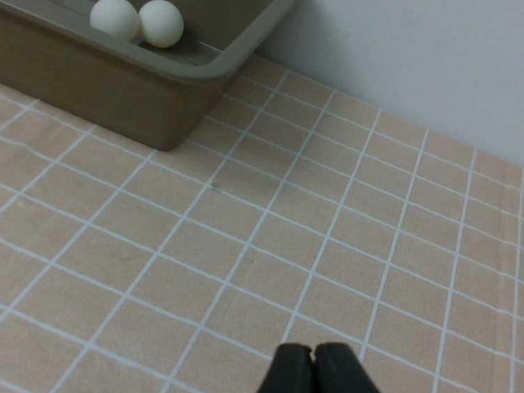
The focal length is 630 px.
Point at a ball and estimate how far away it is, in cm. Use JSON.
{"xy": [161, 16], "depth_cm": 55.5}
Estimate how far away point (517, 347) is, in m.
0.437
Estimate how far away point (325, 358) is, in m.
0.107
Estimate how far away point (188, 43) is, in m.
0.600
